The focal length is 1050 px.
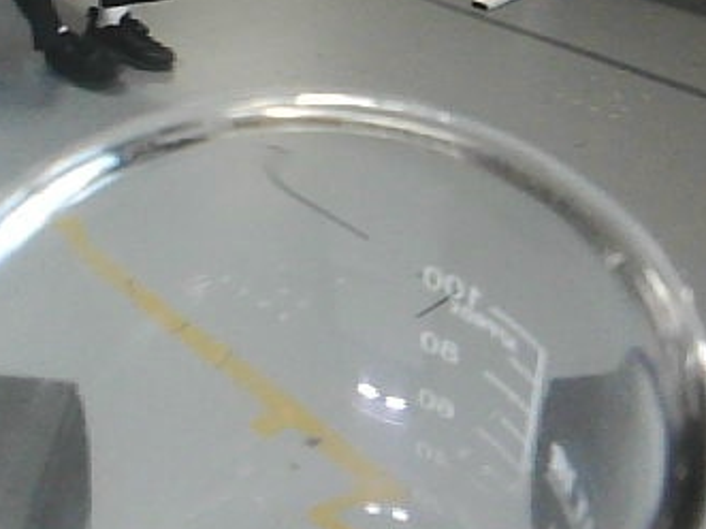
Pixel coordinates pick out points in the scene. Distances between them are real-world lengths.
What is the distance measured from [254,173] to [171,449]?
40 mm

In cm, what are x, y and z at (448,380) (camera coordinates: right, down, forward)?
(1.0, 1.2, 11.5)

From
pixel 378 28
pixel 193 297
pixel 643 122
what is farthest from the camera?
pixel 378 28

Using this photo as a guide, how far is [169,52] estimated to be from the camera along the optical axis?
2.79m

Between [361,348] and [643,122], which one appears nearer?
[361,348]

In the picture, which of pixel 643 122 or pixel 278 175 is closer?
pixel 278 175

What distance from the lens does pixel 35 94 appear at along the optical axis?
2642 millimetres

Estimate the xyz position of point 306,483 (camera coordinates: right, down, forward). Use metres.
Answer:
(-0.005, 0.024, 0.119)

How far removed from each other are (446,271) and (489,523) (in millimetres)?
27

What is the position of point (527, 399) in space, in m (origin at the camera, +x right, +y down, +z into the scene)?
(0.018, 0.014, 0.110)

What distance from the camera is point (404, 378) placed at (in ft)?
0.39

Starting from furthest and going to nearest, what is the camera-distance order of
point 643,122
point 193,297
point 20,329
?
point 643,122
point 193,297
point 20,329

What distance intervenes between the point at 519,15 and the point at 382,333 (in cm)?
321.1

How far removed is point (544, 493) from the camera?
109 mm

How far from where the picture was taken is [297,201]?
0.12 meters

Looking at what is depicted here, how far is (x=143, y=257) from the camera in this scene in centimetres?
11.7

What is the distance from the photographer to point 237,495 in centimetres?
12.6

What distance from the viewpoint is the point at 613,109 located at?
2678 mm

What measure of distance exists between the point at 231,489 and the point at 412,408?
0.03 meters

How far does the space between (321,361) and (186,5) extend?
3219 millimetres

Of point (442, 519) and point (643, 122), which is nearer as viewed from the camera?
point (442, 519)

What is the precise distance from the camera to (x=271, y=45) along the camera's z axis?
2948mm
